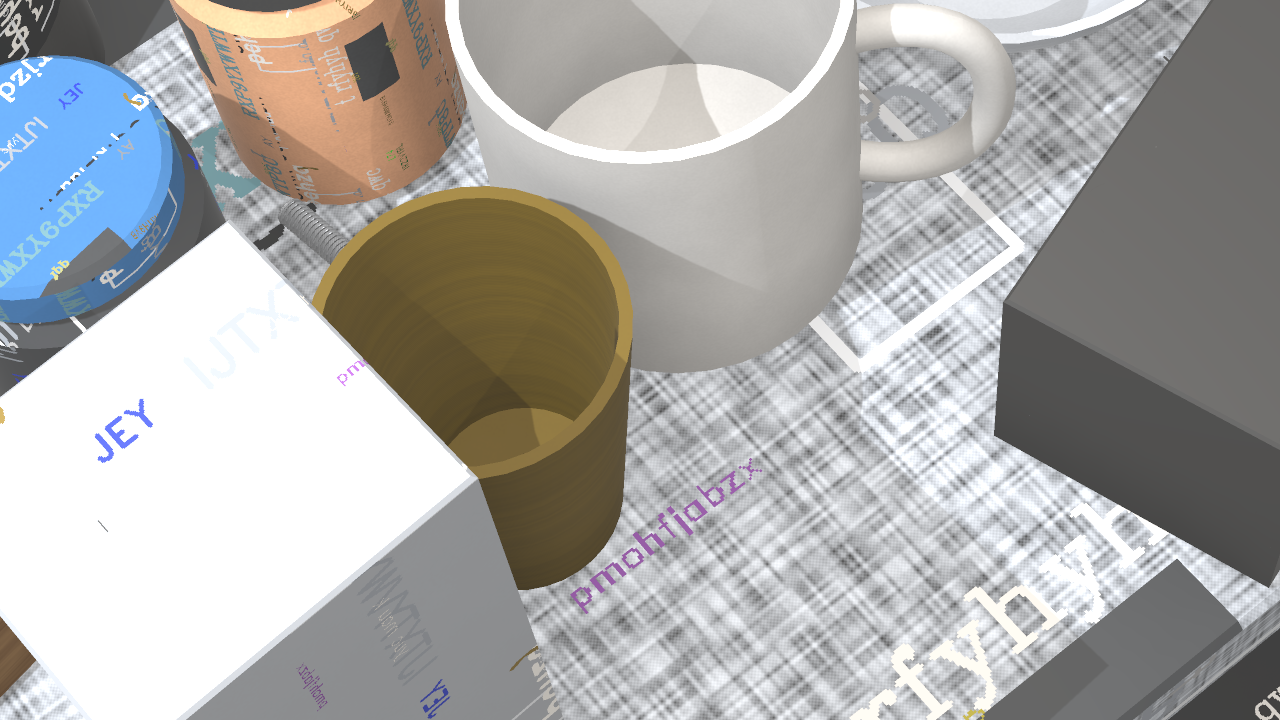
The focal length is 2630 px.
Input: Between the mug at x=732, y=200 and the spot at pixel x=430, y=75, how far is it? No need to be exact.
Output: Around 107 millimetres.
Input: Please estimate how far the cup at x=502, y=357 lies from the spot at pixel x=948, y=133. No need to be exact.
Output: Estimated: 121 millimetres.
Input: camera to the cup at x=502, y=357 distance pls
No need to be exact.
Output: About 630 millimetres from the camera.
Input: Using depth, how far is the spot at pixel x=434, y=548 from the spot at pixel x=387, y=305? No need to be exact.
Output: About 156 millimetres.
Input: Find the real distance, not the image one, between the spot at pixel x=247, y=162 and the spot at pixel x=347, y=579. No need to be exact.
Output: Roughly 267 millimetres.
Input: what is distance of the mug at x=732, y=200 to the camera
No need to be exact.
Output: 584 millimetres.
